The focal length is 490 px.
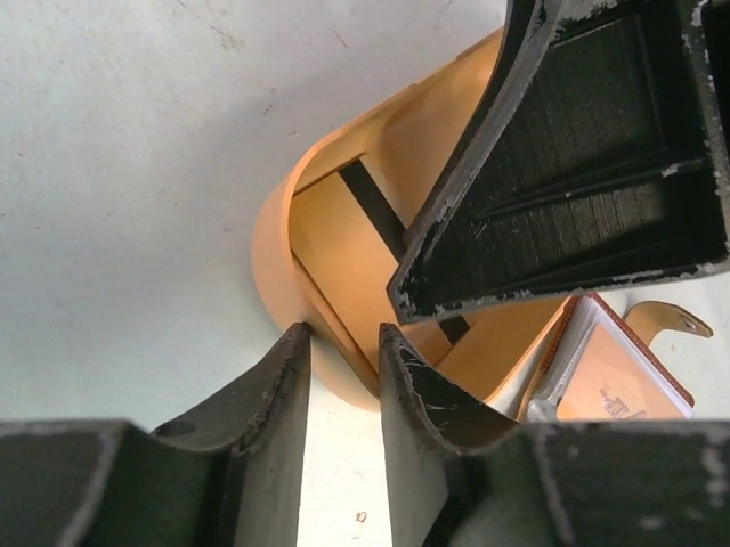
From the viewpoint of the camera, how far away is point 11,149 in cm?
14.8

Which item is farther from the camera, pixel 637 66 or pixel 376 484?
pixel 376 484

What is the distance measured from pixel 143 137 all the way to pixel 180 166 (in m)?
0.02

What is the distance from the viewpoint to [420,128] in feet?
0.69

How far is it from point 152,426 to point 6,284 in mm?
61

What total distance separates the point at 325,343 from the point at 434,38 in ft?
0.57

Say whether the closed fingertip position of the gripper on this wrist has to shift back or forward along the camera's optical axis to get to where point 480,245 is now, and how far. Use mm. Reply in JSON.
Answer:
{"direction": "back", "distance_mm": 22}

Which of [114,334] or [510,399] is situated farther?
[510,399]

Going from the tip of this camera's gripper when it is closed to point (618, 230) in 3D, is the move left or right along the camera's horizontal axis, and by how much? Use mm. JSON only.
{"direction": "right", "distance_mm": 66}

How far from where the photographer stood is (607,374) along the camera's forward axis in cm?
23.3

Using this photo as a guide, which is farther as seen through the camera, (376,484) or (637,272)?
(376,484)

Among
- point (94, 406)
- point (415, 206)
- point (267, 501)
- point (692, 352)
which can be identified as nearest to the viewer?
point (267, 501)

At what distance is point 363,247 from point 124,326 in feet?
0.30

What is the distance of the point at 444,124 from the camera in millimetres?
219

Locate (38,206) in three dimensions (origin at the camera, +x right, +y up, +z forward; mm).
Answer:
(-102, 21, 148)

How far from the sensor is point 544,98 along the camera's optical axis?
0.11 metres

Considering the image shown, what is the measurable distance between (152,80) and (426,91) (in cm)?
10.4

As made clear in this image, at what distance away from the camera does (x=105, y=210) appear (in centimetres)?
15.7

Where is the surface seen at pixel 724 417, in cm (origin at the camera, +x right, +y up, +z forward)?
(22.6, -9.1, 31.2)

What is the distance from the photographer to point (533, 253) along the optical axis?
0.408 ft

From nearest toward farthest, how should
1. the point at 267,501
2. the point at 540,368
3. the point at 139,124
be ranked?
the point at 267,501 < the point at 139,124 < the point at 540,368

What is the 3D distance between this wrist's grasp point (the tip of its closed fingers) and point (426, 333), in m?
0.06

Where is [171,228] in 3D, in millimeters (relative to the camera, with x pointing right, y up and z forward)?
(-67, 16, 166)

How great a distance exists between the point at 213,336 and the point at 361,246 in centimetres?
6.6

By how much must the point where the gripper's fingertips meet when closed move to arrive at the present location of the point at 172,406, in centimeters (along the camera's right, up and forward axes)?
(-5.6, -2.5, 0.7)

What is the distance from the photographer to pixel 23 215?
14.6cm

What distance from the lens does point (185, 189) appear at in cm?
17.1
